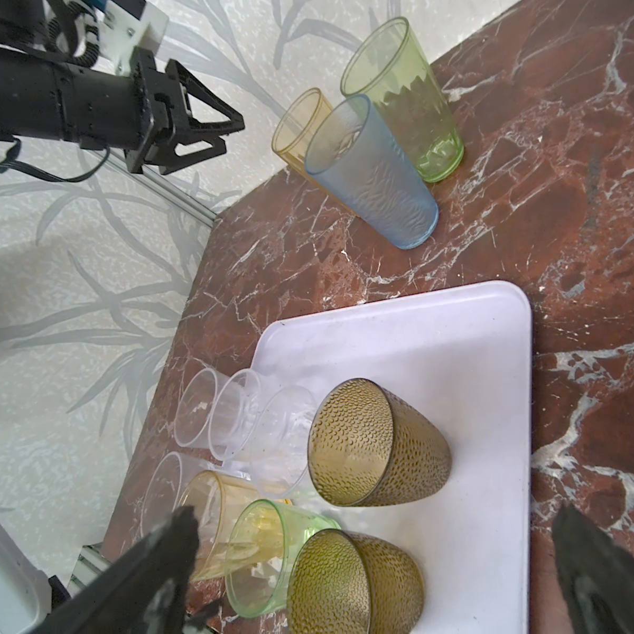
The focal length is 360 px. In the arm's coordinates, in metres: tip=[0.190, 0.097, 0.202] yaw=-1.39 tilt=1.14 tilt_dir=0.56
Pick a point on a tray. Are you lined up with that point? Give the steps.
Tray: at (442, 346)
Going straight down, the gripper lands at: (562, 536)
Gap right in the picture ≈ -0.066 m
Gap up in the picture ≈ 0.146 m
Picture right, in the arm's axes = (cos(yaw), sin(yaw)) = (cos(-1.39), sin(-1.39)) = (0.180, -0.984)
Picture up, in the arm's axes = (-sin(yaw), cos(yaw)) = (0.984, 0.180)
Move = gap right · picture right + gap up · picture up = -0.066 · (0.180, -0.984) + 0.146 · (0.984, 0.180) = (0.132, 0.091) m
Target = tip + move = (0.190, 0.097) + (0.132, 0.091) = (0.322, 0.188) m
Distance to move = √(0.132² + 0.091²) = 0.160 m
Lined up (within 0.02 m)? 0.160 ≥ 0.02, so no
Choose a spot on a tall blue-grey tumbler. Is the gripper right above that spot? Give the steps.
Tall blue-grey tumbler: at (357, 161)
Going straight down, the gripper lands at: (562, 536)
Gap right in the picture ≈ -0.064 m
Gap up in the picture ≈ 0.266 m
Picture right, in the arm's axes = (cos(yaw), sin(yaw)) = (cos(-1.39), sin(-1.39)) = (0.180, -0.984)
Picture up, in the arm's axes = (-sin(yaw), cos(yaw)) = (0.984, 0.180)
Move = gap right · picture right + gap up · picture up = -0.064 · (0.180, -0.984) + 0.266 · (0.984, 0.180) = (0.250, 0.111) m
Target = tip + move = (0.190, 0.097) + (0.250, 0.111) = (0.440, 0.208) m
Distance to move = √(0.250² + 0.111²) = 0.274 m
Lined up (within 0.02 m)? 0.274 ≥ 0.02, so no
